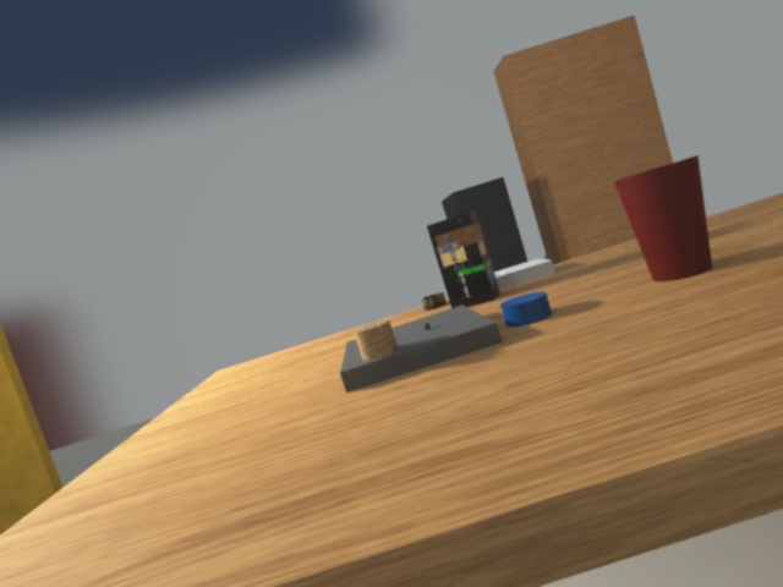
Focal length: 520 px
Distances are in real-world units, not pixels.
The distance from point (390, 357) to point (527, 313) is 5.1 inches.
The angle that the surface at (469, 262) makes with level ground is 90°.
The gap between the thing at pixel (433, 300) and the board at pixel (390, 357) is 6.2 inches.
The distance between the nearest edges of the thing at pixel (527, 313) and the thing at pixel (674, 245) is 3.7 inches.
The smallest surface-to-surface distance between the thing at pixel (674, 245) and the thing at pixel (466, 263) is 7.3 inches.
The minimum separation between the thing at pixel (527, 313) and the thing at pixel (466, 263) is 5.6 inches.
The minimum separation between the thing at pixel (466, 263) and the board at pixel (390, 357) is 3.3 inches.
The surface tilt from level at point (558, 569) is 90°.
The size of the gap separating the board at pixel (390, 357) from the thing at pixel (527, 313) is 0.7 inches.
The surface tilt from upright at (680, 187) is 6°.
